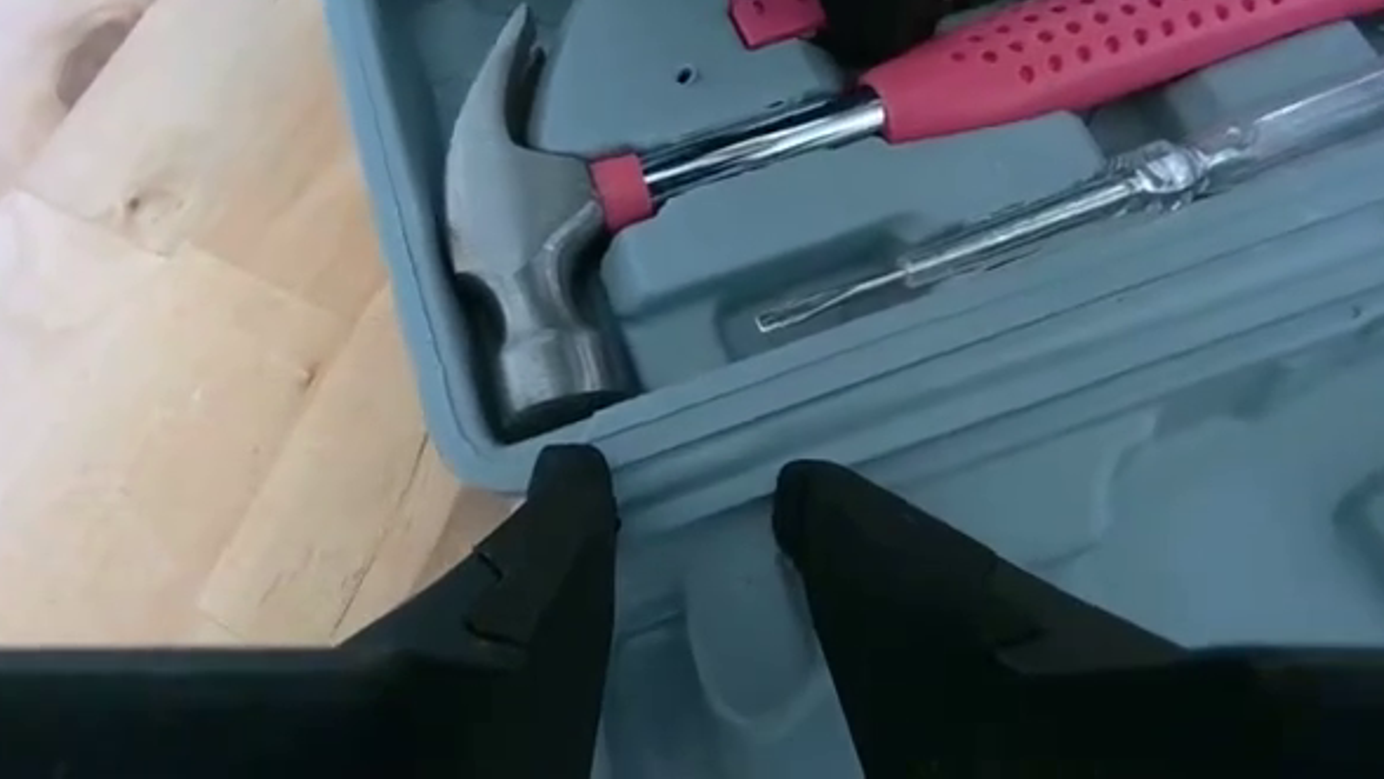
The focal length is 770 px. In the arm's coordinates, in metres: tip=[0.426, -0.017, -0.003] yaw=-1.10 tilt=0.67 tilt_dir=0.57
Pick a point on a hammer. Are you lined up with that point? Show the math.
Hammer: pixel (596, 191)
Where the gripper would land if it went straight down: (719, 496)
Gap right in the picture ≈ -0.017 m
Gap up in the picture ≈ 0.044 m
Picture right, in the arm's axes = (cos(yaw), sin(yaw)) = (cos(-1.10), sin(-1.10)) = (0.454, -0.891)
Picture up, in the arm's axes = (-sin(yaw), cos(yaw)) = (0.891, 0.454)
Move = gap right · picture right + gap up · picture up = -0.017 · (0.454, -0.891) + 0.044 · (0.891, 0.454) = (0.031, 0.035) m
New position = tip + move = (0.426, -0.017) + (0.031, 0.035) = (0.457, 0.018) m
Length of the move = √(0.031² + 0.035²) = 0.047 m
Lined up (within 0.02 m)? 0.047 ≥ 0.02, so no
